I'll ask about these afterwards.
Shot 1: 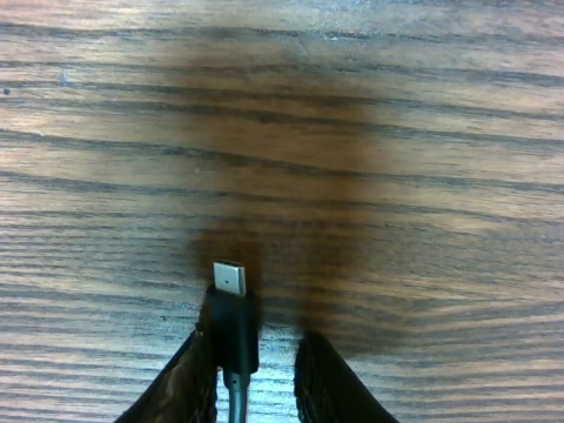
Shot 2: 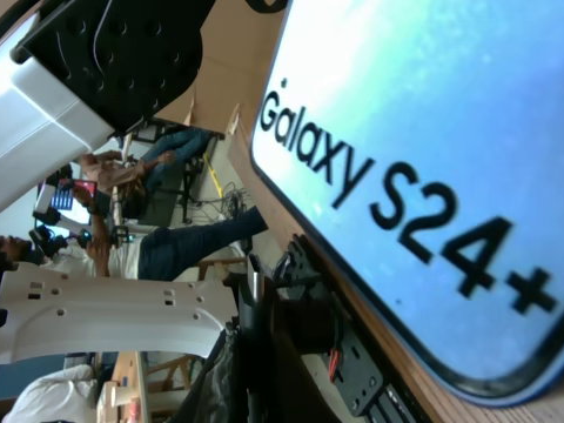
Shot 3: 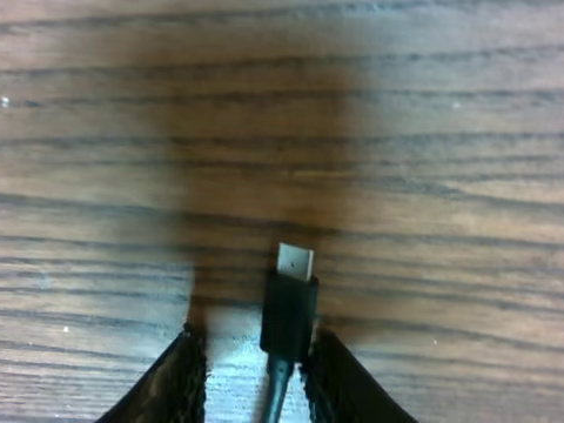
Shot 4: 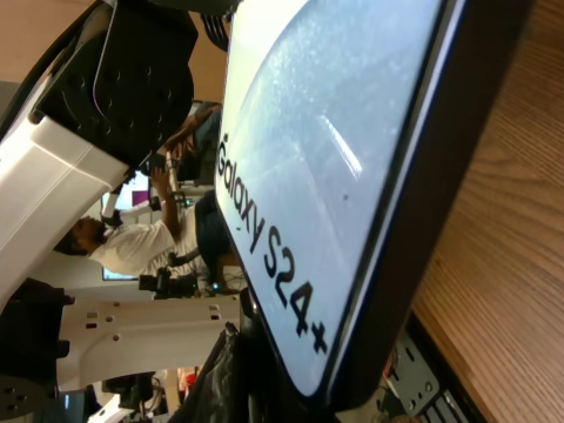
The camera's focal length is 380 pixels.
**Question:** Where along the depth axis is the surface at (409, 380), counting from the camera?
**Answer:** about 41.3 cm

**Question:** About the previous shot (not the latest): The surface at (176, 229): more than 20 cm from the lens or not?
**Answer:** nope

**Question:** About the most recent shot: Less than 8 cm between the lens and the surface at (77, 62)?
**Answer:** nope

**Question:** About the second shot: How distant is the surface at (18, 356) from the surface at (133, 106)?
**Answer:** about 23.0 cm

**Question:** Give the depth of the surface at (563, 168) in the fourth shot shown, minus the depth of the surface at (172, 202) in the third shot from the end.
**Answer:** -326.2 cm

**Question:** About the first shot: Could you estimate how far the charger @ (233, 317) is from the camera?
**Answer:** about 8.7 cm

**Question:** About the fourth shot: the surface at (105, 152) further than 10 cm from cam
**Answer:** yep

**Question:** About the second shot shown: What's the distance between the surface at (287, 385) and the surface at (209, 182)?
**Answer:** about 340.2 cm

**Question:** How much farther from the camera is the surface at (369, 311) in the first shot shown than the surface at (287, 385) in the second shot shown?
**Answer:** 2.8 cm

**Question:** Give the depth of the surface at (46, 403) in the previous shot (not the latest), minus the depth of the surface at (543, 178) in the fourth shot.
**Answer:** -20.2 cm

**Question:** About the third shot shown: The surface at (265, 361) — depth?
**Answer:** about 9.9 cm

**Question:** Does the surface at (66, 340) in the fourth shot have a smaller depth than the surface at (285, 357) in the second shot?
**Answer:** nope

